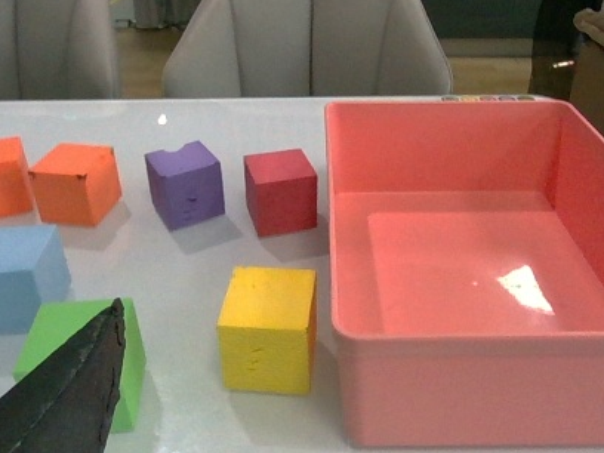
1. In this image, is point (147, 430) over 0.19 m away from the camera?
Yep.
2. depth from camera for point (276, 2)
1.02 m.
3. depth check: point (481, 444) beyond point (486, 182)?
Nope.
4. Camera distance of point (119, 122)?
0.81 m.
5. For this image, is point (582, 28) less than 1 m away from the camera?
Nope.
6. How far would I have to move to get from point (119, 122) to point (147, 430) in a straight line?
0.52 m.
